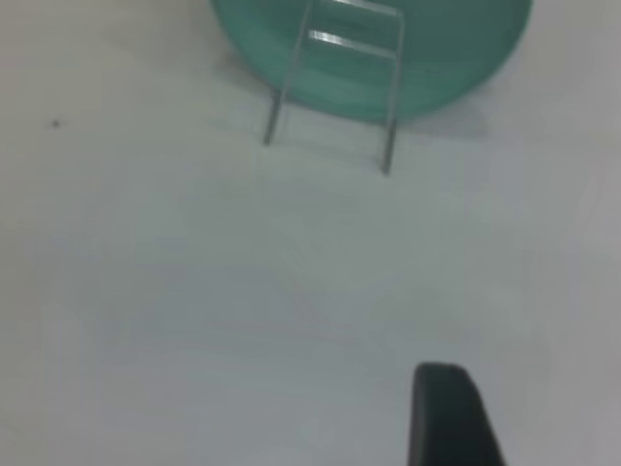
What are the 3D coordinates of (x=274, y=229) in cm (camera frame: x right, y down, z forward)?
(-2.3, -0.2, 51.6)

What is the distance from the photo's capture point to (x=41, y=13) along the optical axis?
23.28 inches

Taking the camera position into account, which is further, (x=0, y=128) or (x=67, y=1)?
(x=67, y=1)

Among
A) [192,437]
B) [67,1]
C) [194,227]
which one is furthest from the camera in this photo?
[67,1]

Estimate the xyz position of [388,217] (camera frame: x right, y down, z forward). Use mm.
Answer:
(51, -10, 530)

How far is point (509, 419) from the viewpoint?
0.47m

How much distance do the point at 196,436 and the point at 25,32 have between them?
0.33 m

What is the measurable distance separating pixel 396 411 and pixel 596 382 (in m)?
0.12

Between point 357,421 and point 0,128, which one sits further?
point 0,128

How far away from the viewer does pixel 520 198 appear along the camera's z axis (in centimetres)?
55.0

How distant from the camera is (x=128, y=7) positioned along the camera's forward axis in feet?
1.98

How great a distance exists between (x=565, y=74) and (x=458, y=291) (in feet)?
0.70

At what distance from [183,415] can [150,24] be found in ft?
1.00

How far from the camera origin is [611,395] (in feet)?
1.58

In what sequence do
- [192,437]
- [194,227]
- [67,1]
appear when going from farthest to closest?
[67,1] → [194,227] → [192,437]

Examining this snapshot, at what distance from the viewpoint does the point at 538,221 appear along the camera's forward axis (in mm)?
541

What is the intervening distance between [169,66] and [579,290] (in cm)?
31.9

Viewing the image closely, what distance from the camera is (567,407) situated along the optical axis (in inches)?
18.71

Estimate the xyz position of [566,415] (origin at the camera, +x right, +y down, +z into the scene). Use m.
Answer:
(0.146, 0.104, 0.473)

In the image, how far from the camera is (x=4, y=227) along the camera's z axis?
495 millimetres

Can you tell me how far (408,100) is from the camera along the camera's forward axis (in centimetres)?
54.8

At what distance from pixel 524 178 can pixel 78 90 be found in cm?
31.6
